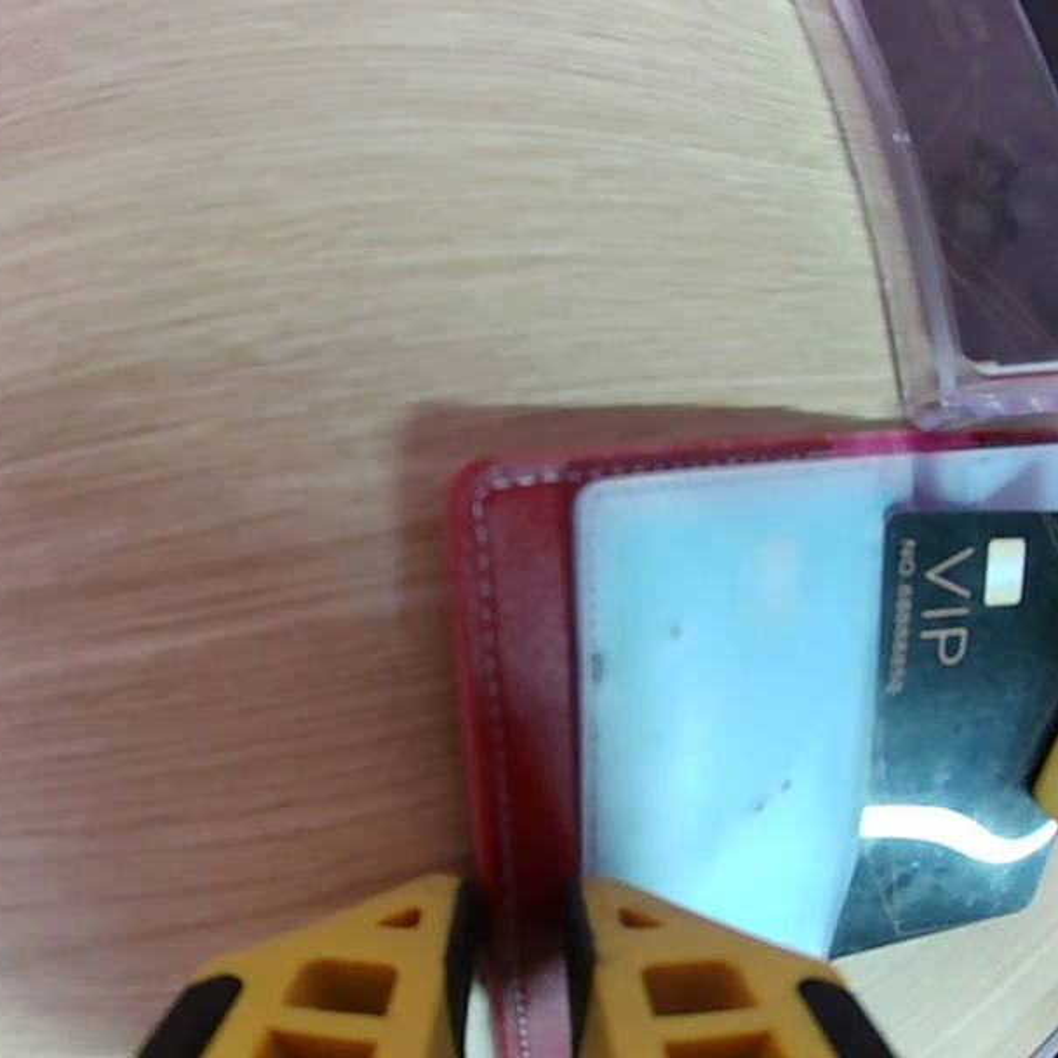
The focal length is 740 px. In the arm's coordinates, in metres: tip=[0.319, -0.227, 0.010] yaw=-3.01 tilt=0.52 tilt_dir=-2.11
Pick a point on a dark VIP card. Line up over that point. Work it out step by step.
Dark VIP card: at (971, 696)
Spot straight below the gripper: (525, 900)
Error right in the picture ≈ 0.076 m
Error up in the picture ≈ 0.021 m
Picture right, in the arm's axes = (cos(yaw), sin(yaw)) = (cos(-3.01), sin(-3.01)) = (-0.991, -0.131)
Picture up, in the arm's axes = (-sin(yaw), cos(yaw)) = (0.131, -0.991)
Move = error right × picture right + error up × picture up = 0.076 × (-0.991, -0.131) + 0.021 × (0.131, -0.991) = (-0.073, -0.031) m
Target = tip + move = (0.319, -0.227) + (-0.073, -0.031) = (0.246, -0.258) m
Distance to move = √((-0.073)² + (-0.031)²) = 0.079 m
Already lined up (within 0.02 m)? 0.079 ≥ 0.02, so no
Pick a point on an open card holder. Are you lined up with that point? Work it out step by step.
Open card holder: at (512, 594)
Spot straight below the gripper: (525, 900)
Error right in the picture ≈ -0.003 m
Error up in the picture ≈ 0.043 m
Picture right, in the arm's axes = (cos(yaw), sin(yaw)) = (cos(-3.01), sin(-3.01)) = (-0.991, -0.131)
Picture up, in the arm's axes = (-sin(yaw), cos(yaw)) = (0.131, -0.991)
Move = error right × picture right + error up × picture up = -0.003 × (-0.991, -0.131) + 0.043 × (0.131, -0.991) = (0.009, -0.042) m
Target = tip + move = (0.319, -0.227) + (0.009, -0.042) = (0.328, -0.269) m
Distance to move = √(0.009² + (-0.042)²) = 0.043 m
Lined up (within 0.02 m)? 0.043 ≥ 0.02, so no
